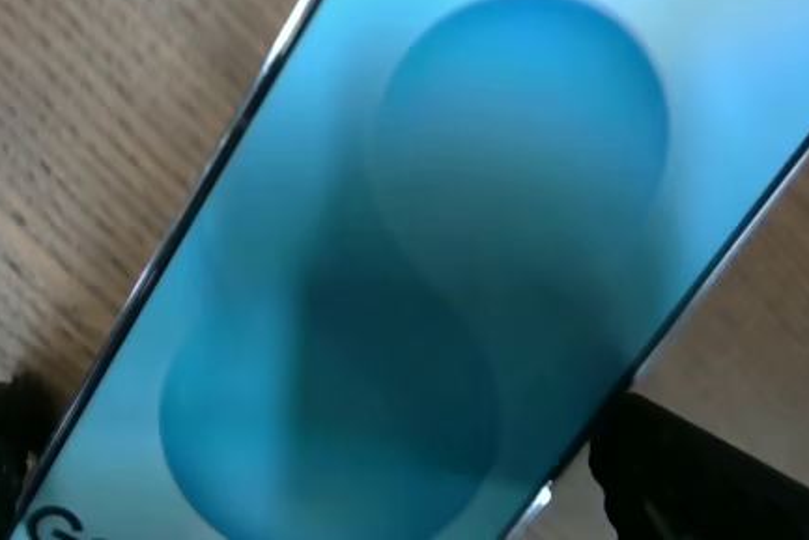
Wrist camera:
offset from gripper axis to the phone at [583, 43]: 3.8 cm to the right; 5.5 cm up
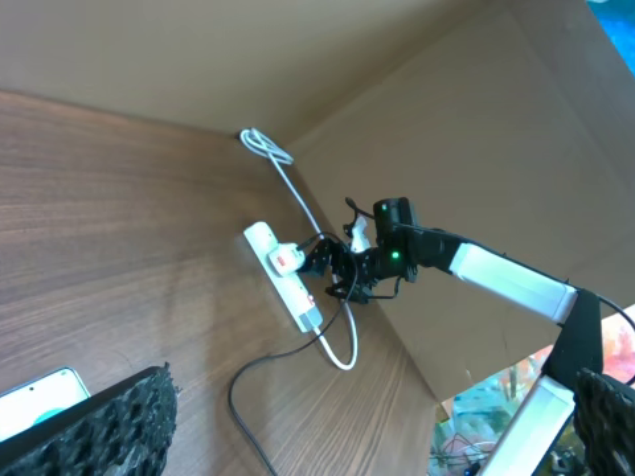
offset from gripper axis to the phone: 26.3 cm to the left; 17.2 cm down
